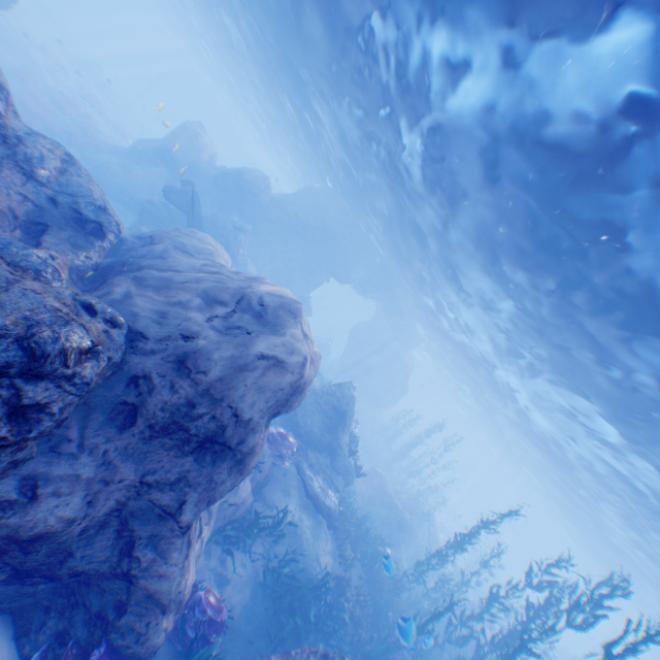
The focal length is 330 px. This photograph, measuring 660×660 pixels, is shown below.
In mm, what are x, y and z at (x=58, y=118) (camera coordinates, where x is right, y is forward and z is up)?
(-19389, 23547, 15122)

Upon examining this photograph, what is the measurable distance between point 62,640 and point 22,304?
5.11 meters

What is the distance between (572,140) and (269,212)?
23.0 m

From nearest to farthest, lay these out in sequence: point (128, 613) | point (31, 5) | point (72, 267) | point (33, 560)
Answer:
point (33, 560) → point (128, 613) → point (72, 267) → point (31, 5)

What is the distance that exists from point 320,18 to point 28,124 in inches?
738

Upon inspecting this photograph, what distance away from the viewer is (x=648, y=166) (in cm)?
632

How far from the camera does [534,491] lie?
43.2 meters

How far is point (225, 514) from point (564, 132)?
1240 centimetres

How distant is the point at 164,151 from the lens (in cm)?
2384

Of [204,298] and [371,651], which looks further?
[371,651]

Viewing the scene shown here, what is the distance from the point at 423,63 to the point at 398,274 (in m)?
20.2

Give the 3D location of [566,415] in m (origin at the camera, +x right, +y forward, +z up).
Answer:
(12.62, 17.59, -4.54)

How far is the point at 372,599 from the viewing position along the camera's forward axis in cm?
1266

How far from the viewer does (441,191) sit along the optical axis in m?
13.5

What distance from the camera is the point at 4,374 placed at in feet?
10.3

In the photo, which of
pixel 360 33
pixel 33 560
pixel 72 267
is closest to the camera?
pixel 33 560

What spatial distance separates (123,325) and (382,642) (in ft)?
42.7

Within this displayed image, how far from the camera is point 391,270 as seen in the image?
101ft

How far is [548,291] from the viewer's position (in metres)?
11.7

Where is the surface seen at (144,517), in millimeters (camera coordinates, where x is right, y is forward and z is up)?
(-2805, 5000, -2836)

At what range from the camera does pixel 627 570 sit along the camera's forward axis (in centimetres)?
2841

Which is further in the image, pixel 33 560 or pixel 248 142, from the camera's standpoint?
pixel 248 142
